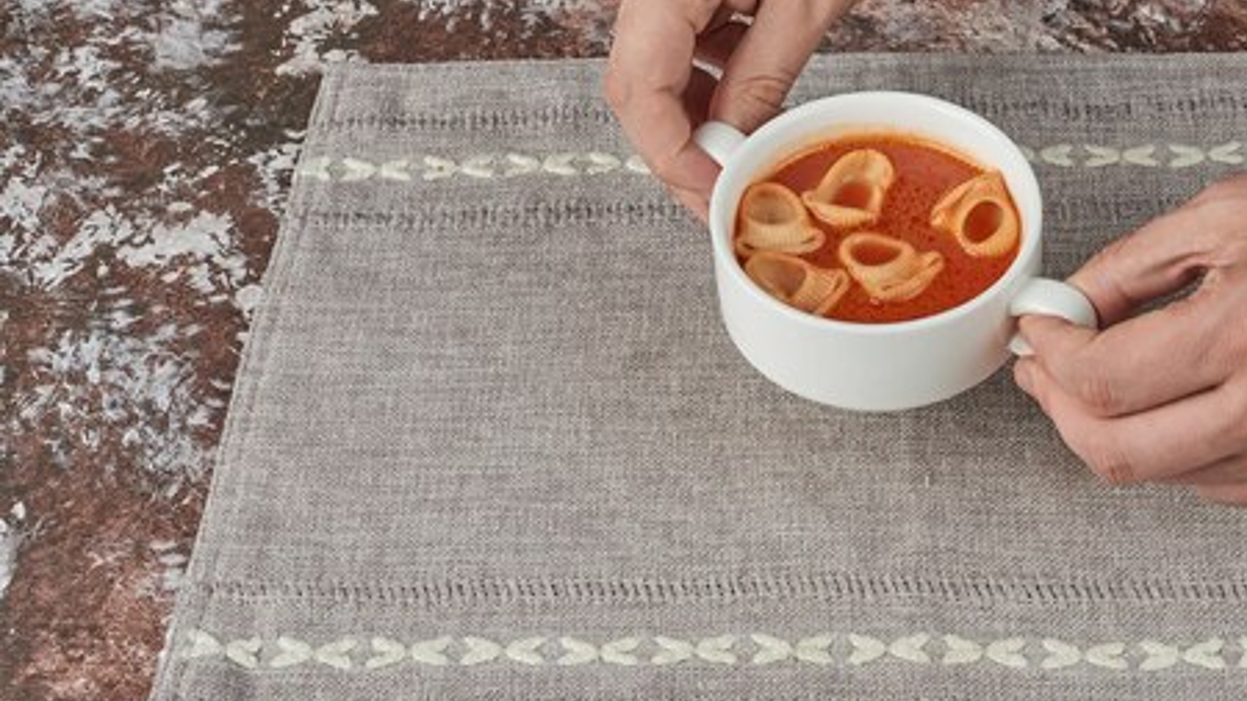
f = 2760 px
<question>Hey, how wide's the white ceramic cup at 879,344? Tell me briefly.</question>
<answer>Looks like 10.6cm.</answer>
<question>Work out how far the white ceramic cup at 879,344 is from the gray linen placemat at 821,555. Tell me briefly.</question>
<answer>9.6cm or so.</answer>
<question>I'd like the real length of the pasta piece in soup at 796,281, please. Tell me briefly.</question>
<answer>Approximately 3.3cm.</answer>
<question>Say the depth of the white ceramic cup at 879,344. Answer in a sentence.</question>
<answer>That's 86.5cm.</answer>
